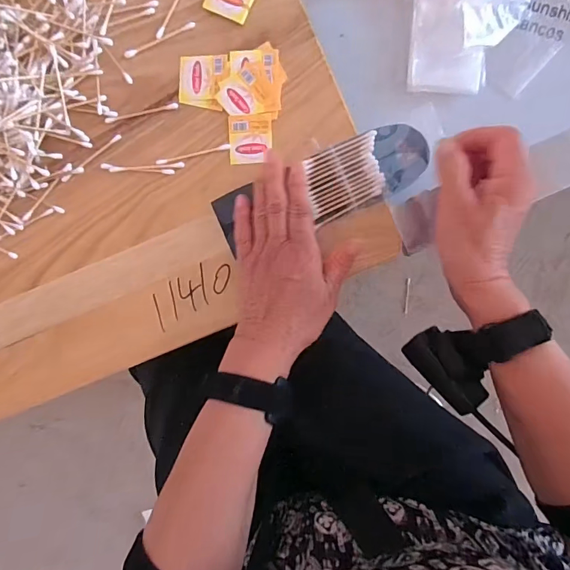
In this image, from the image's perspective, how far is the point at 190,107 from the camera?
0.39 meters

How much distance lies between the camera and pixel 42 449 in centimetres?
96.1

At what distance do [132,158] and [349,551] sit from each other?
37.7 cm

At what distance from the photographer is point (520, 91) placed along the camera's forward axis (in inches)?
15.88

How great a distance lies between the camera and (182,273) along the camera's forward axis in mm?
395

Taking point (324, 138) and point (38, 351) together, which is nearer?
point (324, 138)

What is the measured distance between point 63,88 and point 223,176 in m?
0.17

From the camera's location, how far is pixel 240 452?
303 mm

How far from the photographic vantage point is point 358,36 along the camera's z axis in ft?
1.39

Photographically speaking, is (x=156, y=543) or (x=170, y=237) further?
(x=170, y=237)

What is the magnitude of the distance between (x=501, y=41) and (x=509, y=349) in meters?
0.30

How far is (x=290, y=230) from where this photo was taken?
1.137ft

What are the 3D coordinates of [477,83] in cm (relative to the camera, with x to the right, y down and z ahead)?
(18.5, -19.3, 40.3)

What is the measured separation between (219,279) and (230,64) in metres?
0.19

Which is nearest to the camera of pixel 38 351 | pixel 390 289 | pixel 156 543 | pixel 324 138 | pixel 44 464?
pixel 156 543

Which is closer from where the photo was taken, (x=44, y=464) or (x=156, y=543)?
(x=156, y=543)

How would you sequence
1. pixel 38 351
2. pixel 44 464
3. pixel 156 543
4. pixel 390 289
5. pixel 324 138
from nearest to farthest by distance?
pixel 156 543, pixel 324 138, pixel 38 351, pixel 390 289, pixel 44 464

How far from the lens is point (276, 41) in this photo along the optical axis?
0.38 meters

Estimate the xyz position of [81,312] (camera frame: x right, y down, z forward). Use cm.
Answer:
(-20.0, 2.7, 41.5)

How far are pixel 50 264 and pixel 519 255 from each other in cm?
82.0

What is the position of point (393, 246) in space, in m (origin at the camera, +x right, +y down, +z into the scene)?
(0.096, -0.034, 0.370)

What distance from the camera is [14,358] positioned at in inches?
16.81

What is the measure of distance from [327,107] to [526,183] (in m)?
0.18
